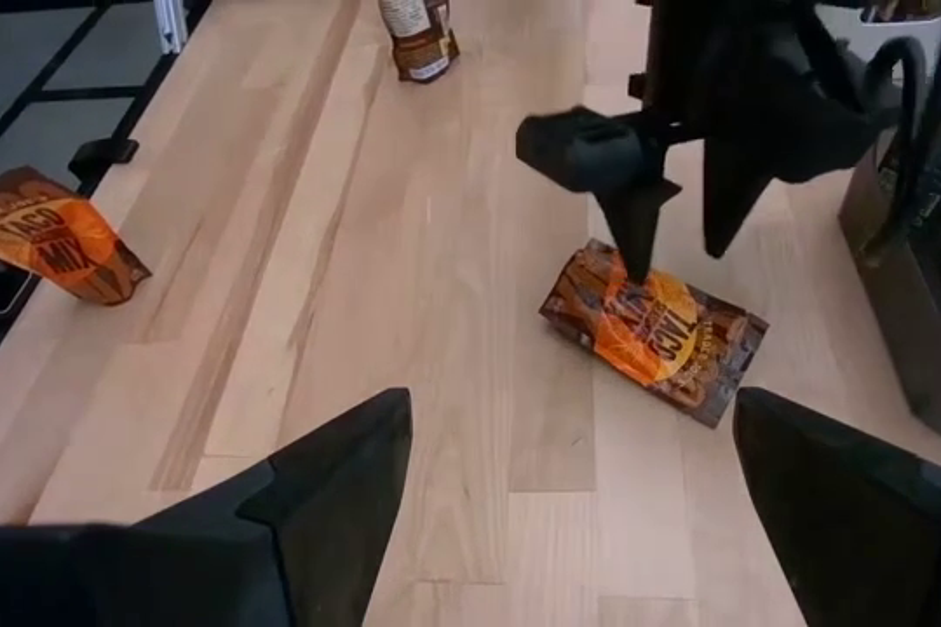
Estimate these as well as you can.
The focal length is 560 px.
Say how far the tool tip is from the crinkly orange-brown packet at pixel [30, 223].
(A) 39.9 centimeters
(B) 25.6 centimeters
A
